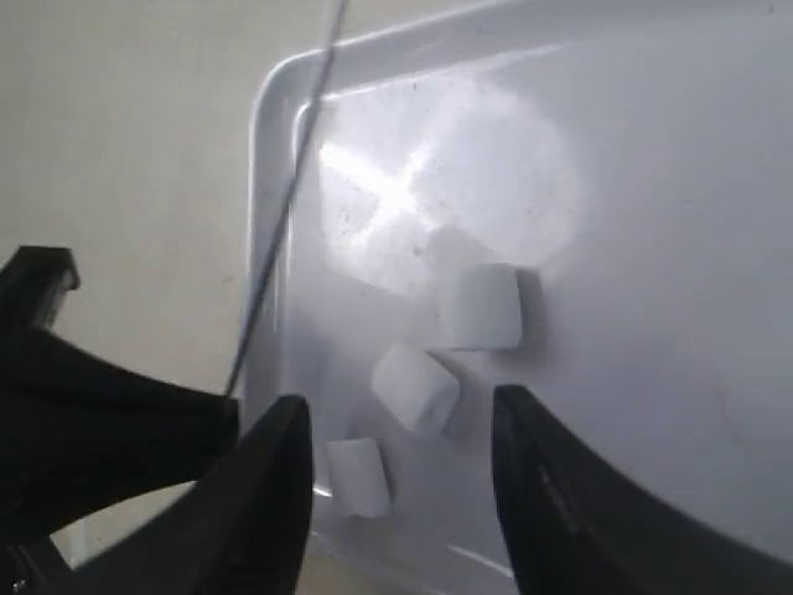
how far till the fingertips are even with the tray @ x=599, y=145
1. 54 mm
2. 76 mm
2.
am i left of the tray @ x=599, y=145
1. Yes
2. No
1.
